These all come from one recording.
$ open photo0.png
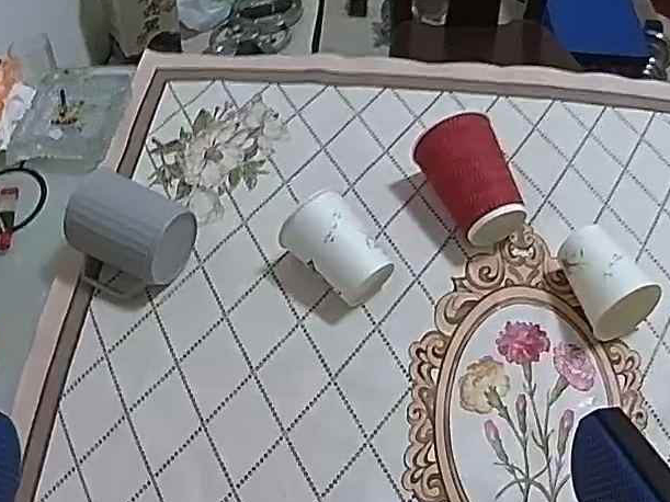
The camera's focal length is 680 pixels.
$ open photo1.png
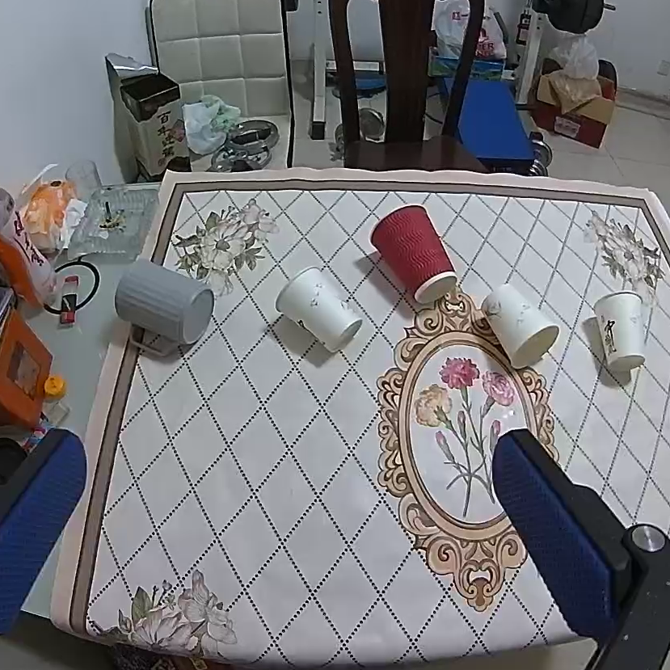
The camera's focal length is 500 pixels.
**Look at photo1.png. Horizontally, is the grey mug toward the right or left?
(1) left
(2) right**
1

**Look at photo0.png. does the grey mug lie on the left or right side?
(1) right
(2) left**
2

